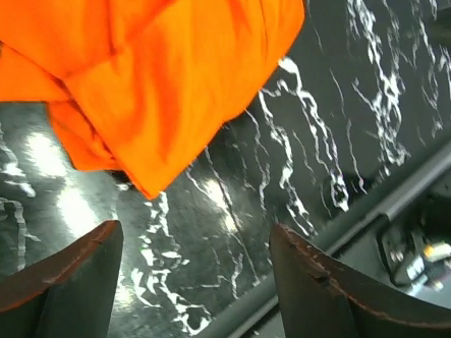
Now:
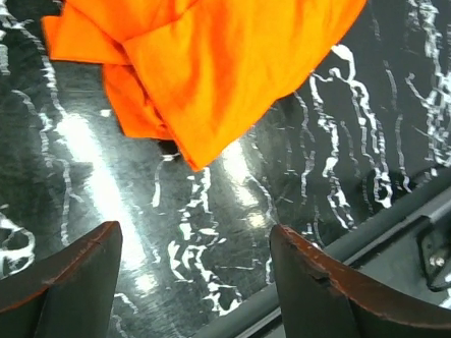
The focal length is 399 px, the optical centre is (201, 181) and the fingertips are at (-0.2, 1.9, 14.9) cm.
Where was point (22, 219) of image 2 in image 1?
out of view
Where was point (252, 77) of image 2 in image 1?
[197, 104]
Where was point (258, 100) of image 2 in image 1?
[205, 125]
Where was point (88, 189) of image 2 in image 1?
[43, 228]
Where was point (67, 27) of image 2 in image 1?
[6, 69]
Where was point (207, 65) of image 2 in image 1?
[150, 96]
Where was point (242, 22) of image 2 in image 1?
[182, 53]
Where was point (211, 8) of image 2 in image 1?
[149, 41]
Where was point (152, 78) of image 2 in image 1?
[97, 113]
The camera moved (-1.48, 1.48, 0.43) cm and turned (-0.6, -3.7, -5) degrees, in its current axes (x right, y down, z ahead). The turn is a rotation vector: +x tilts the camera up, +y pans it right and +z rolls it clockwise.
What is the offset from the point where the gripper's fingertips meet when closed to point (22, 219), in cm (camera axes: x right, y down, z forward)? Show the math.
Match in image 1: out of view, so can't triangulate
Depth by eye ~ 26.2 cm
Right of the camera = (x - centre x) * depth / focal length = (22 - 201) * 26.2 / 399 = -11.8 cm
Down from the camera = (y - centre y) * depth / focal length = (219 - 181) * 26.2 / 399 = 2.5 cm
From the fingertips = (right, down, depth) - fingertips = (-11.8, 2.5, 26.2) - (-0.2, 1.9, 14.9) = (-11.6, 0.6, 11.3) cm
Would the fingertips close on that exact spot? no
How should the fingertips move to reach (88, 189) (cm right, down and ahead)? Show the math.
Match in image 1: (43, 228)
Lens distortion: small
With the camera's turn undone = (43, 228) rotated by (0.6, 3.7, 5) degrees = (69, 210)
Disparity in y = 210 - 189 = 21 px
Pixels from centre = 210 - 181 = 29 px
Depth = (focal length * move down - pixels from centre * move ahead) / disparity = (399 * 1.48 - 29 * 0.43) / 21 = (590.52 - 12.47) / 21 = 578.05 / 21 = 27.5 cm
Right of the camera = (x - centre x) * depth / focal length = (88 - 201) * 27.5 / 399 = -7.8 cm
Down from the camera = (y - centre y) * depth / focal length = (189 - 181) * 27.5 / 399 = 0.6 cm
From the fingertips = (right, down, depth) - fingertips = (-7.8, 0.6, 27.5) - (-0.2, 1.9, 14.9) = (-7.6, -1.3, 12.6) cm
Would the fingertips close on that exact spot? no
